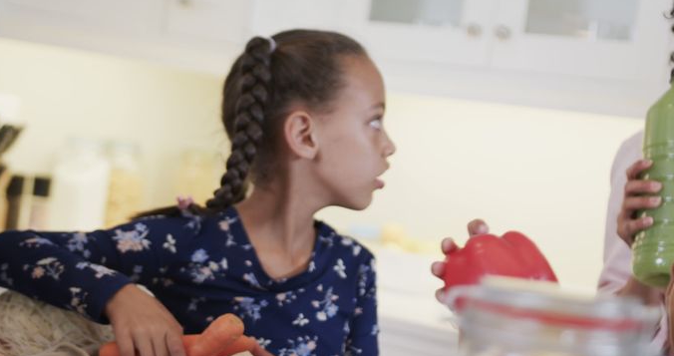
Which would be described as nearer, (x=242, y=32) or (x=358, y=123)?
(x=358, y=123)

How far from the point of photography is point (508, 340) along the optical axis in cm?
51

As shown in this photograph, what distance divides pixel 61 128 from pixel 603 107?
4.74ft

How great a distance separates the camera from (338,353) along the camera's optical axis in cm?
149

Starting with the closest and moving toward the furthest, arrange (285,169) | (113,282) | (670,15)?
(113,282) → (285,169) → (670,15)

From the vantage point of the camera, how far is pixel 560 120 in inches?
116

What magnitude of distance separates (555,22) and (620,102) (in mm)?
263

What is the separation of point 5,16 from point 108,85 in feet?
1.97

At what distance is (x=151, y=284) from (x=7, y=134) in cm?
147

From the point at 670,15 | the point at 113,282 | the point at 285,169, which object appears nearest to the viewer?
the point at 113,282

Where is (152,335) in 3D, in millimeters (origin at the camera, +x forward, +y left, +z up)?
(1106, 177, -152)

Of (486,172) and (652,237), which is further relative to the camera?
(486,172)

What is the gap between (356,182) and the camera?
5.08 ft

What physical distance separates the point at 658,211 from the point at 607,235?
492 millimetres

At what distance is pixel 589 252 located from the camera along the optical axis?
9.55 ft

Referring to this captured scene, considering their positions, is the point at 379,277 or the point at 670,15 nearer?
the point at 670,15

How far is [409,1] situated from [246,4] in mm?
410

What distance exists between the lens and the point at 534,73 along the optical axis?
8.59 feet

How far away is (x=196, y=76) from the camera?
11.0ft

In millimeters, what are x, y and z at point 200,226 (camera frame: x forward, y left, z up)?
(1476, 175, -63)

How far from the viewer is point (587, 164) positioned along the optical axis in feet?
9.56

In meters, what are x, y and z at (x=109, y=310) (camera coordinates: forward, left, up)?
(1.16, 0.23, -0.13)

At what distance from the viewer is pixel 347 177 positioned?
1545 millimetres
